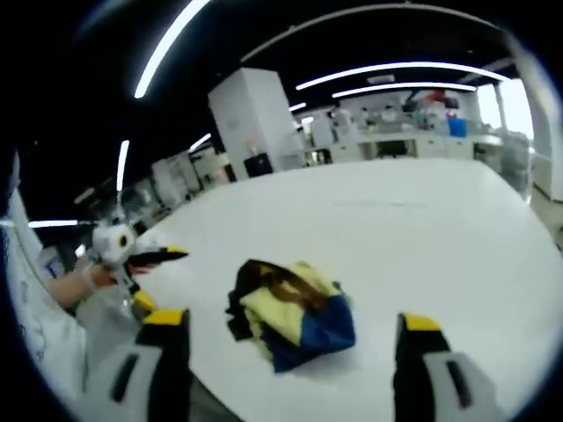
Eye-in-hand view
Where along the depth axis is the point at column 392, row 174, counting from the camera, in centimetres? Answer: Approximately 66.6 centimetres
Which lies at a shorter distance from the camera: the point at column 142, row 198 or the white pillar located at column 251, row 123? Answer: The white pillar located at column 251, row 123
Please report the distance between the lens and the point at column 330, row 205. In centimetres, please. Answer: Approximately 57.8 centimetres
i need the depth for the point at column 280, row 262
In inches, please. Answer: Approximately 15.4 inches
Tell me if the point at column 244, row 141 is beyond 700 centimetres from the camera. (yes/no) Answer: No
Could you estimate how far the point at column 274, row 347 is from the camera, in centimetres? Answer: Approximately 18.8 centimetres
